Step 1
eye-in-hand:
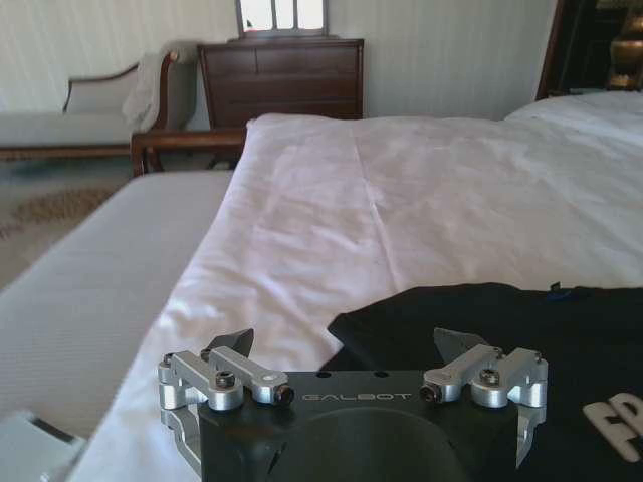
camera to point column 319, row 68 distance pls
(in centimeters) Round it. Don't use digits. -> two hundred eighty-two centimetres
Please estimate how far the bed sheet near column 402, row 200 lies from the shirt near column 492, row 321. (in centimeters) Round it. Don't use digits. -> thirty-seven centimetres
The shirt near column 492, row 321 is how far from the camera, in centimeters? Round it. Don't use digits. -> forty-two centimetres
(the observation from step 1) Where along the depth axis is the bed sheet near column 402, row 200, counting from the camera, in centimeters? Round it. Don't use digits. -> seventy-six centimetres
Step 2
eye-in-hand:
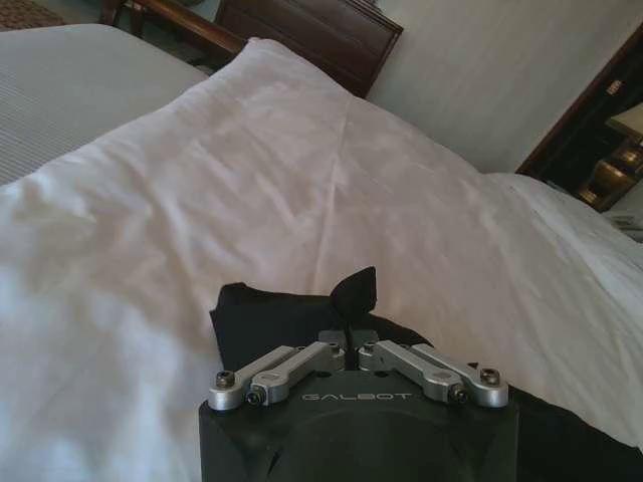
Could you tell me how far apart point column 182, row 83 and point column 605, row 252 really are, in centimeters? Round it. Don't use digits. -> one hundred thirty centimetres
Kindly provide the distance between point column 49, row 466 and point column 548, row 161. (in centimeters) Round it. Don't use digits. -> three hundred eighty-five centimetres
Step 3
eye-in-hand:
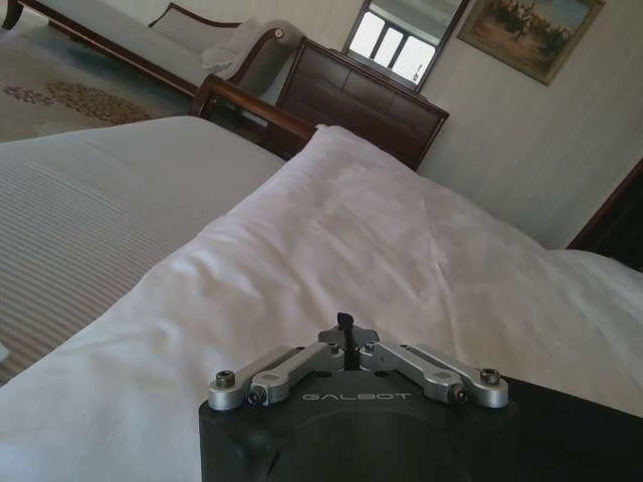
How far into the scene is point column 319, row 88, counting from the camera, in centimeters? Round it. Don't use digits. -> two hundred eighty-three centimetres
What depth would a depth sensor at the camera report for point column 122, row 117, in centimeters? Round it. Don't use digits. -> two hundred thirty-two centimetres
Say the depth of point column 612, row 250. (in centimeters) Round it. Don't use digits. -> three hundred twenty centimetres
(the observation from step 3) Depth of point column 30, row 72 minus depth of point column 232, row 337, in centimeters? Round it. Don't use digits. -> one hundred ninety-eight centimetres
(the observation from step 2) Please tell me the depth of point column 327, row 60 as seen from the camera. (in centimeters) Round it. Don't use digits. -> two hundred seventy-four centimetres
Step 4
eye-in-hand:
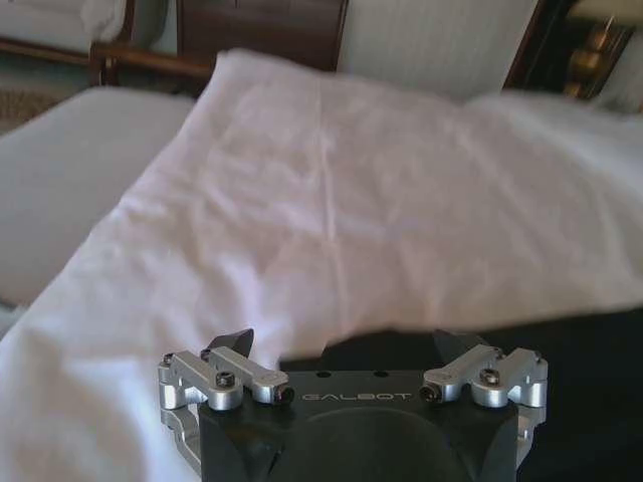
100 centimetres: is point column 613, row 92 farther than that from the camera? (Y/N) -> Y
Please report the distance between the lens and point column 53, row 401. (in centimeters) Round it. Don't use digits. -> thirty-two centimetres
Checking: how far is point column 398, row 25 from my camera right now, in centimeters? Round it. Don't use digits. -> three hundred twenty-three centimetres
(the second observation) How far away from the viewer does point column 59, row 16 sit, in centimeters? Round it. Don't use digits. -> two hundred twenty-seven centimetres
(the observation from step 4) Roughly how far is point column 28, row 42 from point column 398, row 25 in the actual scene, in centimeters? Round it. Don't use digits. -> two hundred sixty-six centimetres
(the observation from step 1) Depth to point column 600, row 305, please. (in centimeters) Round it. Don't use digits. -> forty-four centimetres
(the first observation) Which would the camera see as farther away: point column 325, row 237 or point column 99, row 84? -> point column 99, row 84
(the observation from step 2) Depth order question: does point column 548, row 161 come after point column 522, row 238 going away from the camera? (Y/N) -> Y
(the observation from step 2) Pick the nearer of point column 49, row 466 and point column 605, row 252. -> point column 49, row 466
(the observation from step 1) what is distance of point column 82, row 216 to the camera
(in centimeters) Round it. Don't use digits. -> two hundred thirty centimetres
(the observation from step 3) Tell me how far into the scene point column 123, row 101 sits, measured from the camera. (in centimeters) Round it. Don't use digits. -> two hundred fifty-six centimetres
